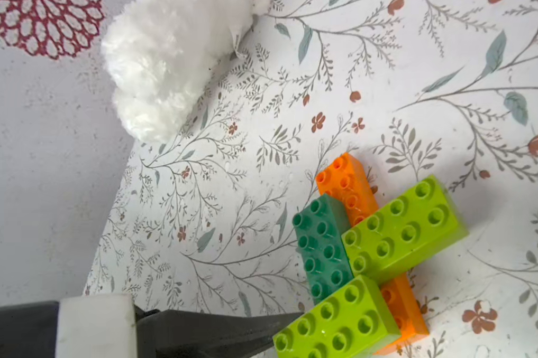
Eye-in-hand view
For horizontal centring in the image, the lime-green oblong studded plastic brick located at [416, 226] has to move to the left.
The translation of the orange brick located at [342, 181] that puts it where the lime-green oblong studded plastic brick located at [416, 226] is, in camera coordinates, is 0.037 meters right, 0.029 meters down and 0.055 meters back.
